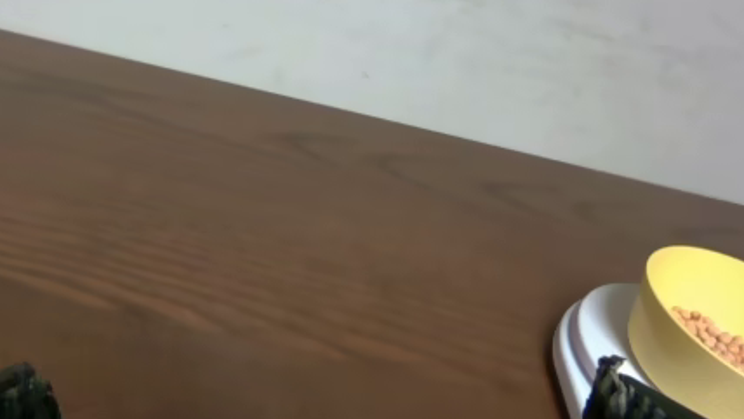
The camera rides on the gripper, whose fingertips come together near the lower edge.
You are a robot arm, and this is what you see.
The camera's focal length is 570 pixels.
[request] Is the fingertip distance to the bowl seen at column 699, row 280 shorter than 20 cm?
[reply] No
[request] my fingertips and the scale seen at column 591, row 332: how far apart? Measure in cm. Leave out the unit.
[reply] 28.4
